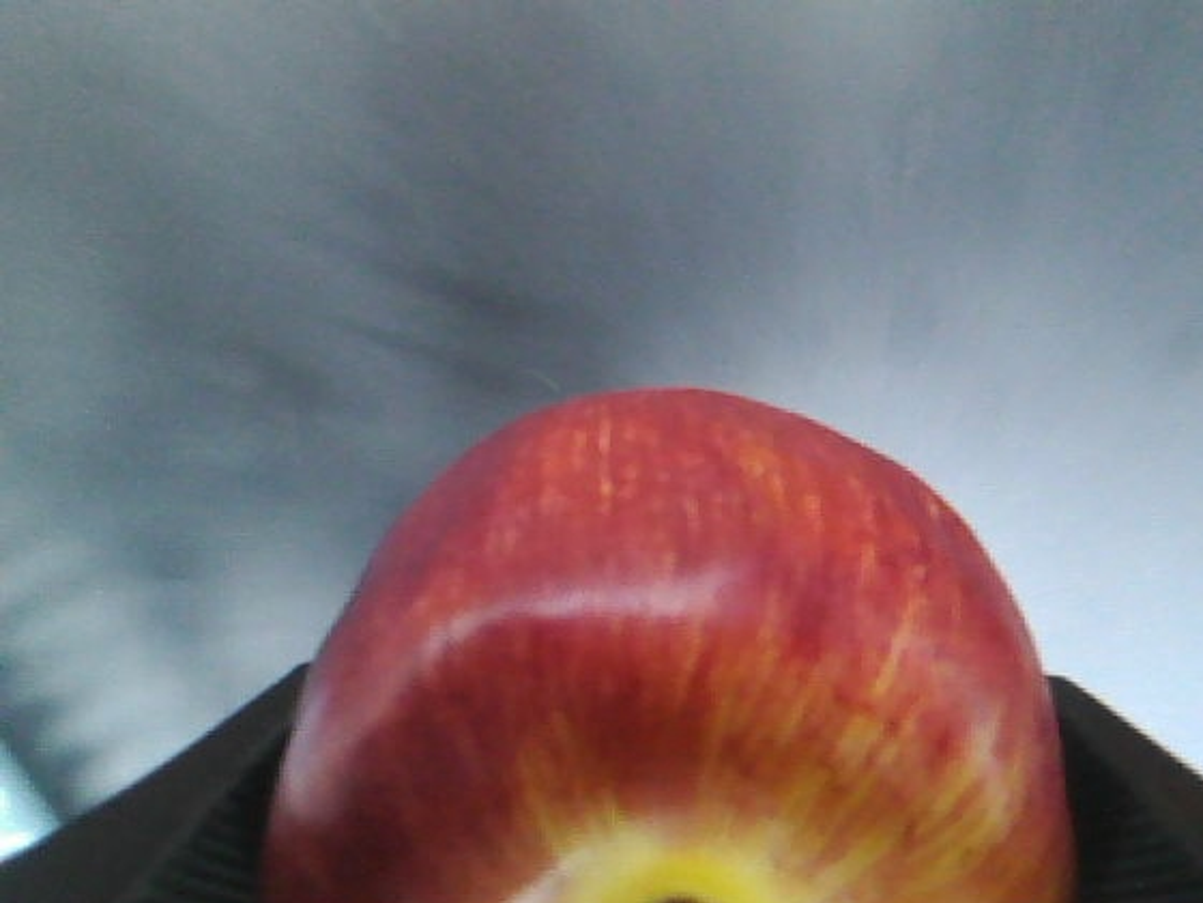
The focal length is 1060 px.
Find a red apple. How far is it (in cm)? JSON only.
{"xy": [675, 740], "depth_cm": 7.1}
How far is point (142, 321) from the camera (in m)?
0.194
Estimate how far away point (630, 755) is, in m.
0.071
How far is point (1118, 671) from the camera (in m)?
0.272
